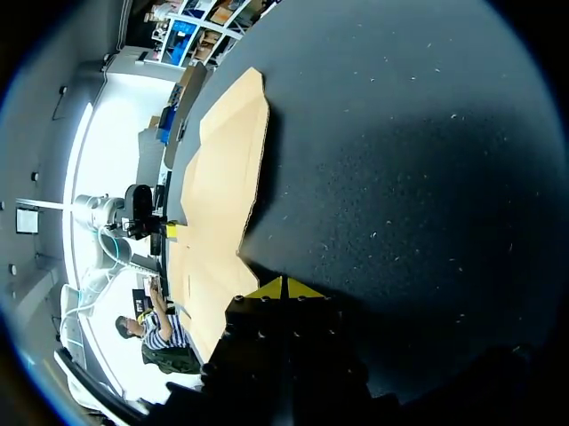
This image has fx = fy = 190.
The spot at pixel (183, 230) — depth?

Approx. 295 mm.

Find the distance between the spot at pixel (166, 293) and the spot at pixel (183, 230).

Approx. 1240 mm.

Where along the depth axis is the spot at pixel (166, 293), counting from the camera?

Approx. 1115 mm.

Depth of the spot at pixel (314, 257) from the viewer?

Approx. 85 mm.

